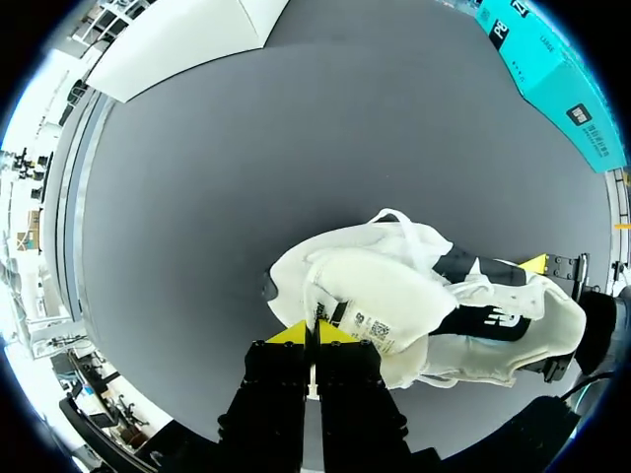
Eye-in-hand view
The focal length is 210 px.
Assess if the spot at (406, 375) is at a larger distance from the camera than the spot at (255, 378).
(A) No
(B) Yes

(B)

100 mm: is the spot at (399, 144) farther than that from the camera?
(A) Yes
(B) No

(A)

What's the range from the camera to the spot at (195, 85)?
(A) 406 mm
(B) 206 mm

(B)

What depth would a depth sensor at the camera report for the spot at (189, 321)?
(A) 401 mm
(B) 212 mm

(B)

